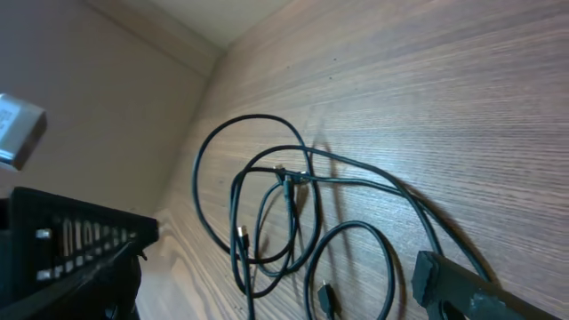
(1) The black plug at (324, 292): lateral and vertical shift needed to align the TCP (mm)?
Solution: right 42; down 166
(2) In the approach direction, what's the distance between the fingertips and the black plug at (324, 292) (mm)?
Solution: 133
